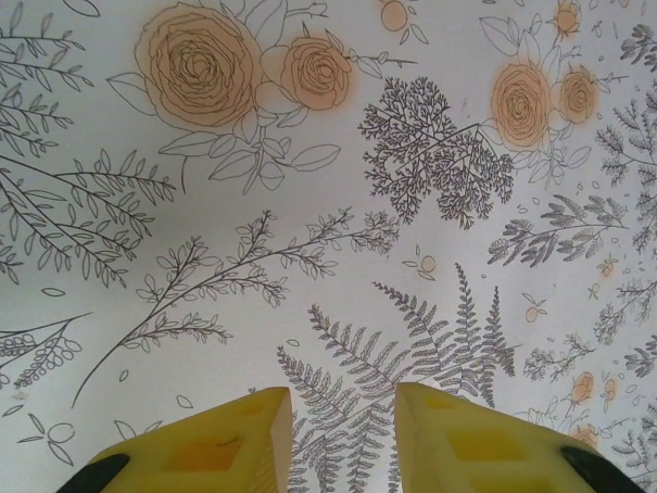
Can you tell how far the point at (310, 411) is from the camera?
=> About 16.5cm from the camera.
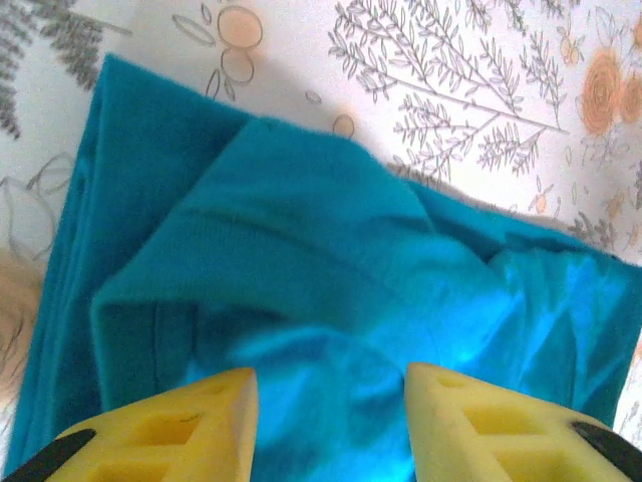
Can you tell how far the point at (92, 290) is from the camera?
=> About 8.7cm from the camera.
